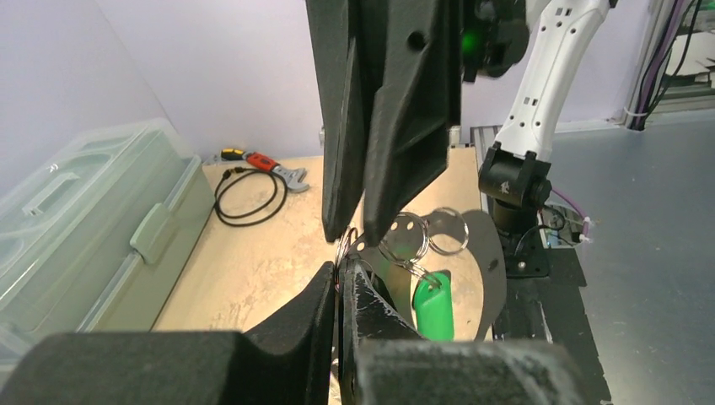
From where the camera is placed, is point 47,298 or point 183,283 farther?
point 183,283

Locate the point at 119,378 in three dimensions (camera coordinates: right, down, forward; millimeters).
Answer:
(-21, 15, 31)

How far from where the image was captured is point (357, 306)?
9.6 centimetres

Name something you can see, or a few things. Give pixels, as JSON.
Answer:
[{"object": "green tag", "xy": [432, 304]}, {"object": "thin grey metal ring", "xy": [346, 245]}]

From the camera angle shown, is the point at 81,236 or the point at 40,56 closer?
the point at 81,236

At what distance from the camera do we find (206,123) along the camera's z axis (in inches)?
35.79

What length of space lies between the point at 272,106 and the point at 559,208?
632 mm

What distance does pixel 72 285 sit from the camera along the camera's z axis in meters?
0.46

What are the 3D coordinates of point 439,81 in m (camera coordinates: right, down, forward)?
(0.033, -0.054, 0.156)

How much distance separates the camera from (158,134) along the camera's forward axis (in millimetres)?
648

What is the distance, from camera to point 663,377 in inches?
15.07

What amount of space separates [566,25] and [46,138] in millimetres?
831

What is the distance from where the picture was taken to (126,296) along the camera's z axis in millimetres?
513

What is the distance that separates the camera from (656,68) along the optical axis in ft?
2.01

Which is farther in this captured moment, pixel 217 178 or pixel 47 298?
pixel 217 178

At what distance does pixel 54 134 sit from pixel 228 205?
1.063 feet

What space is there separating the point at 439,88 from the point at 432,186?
0.54 m

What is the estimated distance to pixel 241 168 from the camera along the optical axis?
86.4cm
